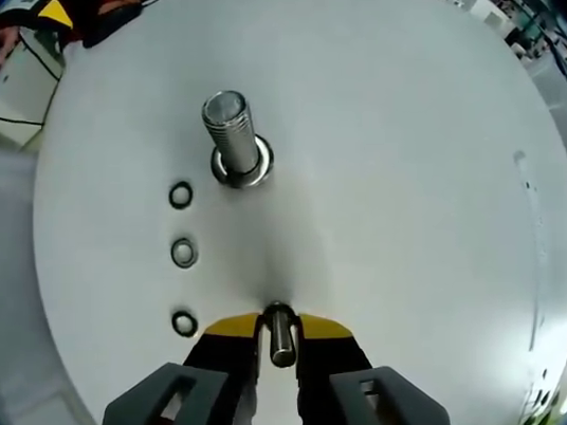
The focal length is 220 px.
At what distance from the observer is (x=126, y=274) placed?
12.5cm

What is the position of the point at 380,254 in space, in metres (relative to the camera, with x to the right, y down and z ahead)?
(0.063, 0.027, 0.135)

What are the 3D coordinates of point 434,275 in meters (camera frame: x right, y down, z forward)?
(0.112, 0.045, 0.134)

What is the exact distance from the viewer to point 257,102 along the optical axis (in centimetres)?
15.1

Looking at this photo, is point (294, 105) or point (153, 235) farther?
point (294, 105)

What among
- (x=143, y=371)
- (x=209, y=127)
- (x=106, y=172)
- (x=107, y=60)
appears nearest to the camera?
(x=209, y=127)

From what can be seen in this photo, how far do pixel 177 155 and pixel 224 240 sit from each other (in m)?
0.069

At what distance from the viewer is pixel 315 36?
169 mm

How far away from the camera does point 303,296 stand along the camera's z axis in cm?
12.8

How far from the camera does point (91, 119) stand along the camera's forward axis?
14.7 centimetres

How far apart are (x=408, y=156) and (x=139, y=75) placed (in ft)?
0.827

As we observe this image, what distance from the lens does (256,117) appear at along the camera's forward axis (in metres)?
0.148

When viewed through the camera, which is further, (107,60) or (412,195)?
(107,60)

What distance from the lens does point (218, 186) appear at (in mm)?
138

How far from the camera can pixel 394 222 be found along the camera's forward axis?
0.454 feet

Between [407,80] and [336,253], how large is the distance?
0.581 ft

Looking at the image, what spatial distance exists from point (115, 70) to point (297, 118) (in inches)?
8.49
